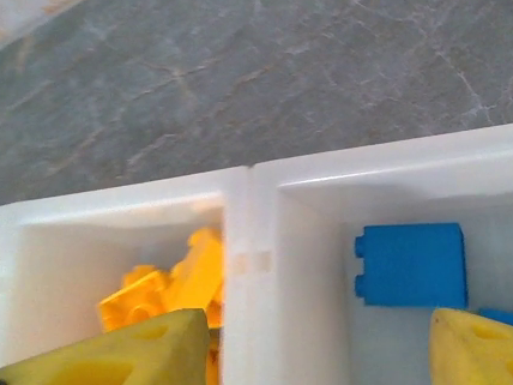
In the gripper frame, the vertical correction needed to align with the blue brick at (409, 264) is 45 mm down.
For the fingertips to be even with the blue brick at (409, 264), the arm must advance 77 mm.
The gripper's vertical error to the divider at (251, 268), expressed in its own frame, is 29 mm down.
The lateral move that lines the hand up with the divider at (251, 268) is 22 mm left.
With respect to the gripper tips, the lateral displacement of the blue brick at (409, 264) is 35 mm right.
